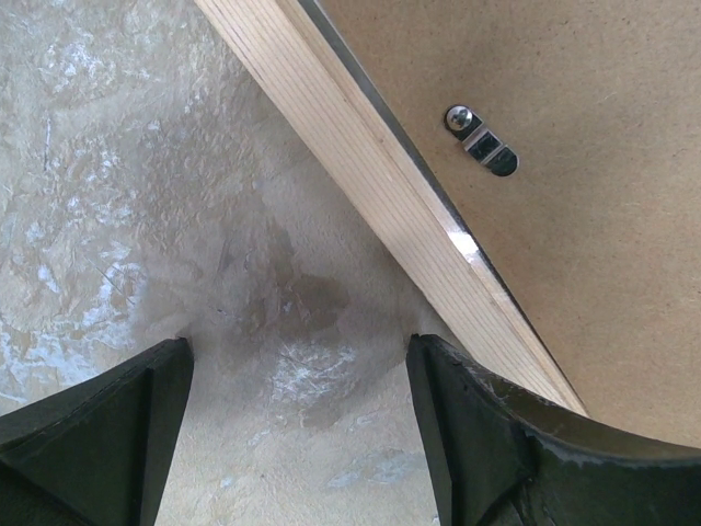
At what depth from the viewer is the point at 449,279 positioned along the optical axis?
12.9cm

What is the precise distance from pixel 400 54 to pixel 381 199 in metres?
0.037

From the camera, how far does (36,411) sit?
0.273 feet

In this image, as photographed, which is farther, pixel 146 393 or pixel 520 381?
pixel 520 381

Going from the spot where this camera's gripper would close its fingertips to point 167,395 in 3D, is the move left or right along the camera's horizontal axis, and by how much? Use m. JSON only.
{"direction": "left", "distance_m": 0.035}

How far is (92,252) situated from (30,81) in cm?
4.8

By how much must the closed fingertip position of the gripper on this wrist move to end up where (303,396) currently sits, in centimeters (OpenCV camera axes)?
(0.0, 1.9, 1.1)

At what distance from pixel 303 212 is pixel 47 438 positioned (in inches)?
3.38

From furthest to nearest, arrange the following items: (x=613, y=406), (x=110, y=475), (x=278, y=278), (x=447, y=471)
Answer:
(x=613, y=406), (x=278, y=278), (x=447, y=471), (x=110, y=475)

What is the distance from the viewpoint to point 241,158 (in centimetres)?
13.0

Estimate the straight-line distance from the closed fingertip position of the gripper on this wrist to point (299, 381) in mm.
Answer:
16

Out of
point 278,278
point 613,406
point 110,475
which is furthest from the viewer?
point 613,406

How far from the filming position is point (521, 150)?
0.429 ft

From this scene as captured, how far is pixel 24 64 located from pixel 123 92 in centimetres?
2.5

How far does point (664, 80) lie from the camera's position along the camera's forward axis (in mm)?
126

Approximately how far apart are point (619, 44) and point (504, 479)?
10.9 centimetres

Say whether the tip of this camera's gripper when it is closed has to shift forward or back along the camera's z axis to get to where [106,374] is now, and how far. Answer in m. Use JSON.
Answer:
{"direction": "back", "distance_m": 0.043}

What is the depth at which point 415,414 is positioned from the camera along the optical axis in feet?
0.500

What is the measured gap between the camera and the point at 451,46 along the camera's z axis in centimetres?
12.0

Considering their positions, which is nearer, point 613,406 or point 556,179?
point 556,179

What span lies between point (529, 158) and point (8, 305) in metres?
0.159

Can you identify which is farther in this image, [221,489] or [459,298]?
[221,489]

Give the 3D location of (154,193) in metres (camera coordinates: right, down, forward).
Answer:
(-0.056, -0.020, 0.131)

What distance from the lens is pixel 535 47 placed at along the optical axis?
0.397ft

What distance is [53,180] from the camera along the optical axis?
0.415 ft

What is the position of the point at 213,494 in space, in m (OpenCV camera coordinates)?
(-0.050, 0.085, 0.168)

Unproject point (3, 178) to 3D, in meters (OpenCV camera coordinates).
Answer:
(-0.096, -0.024, 0.125)
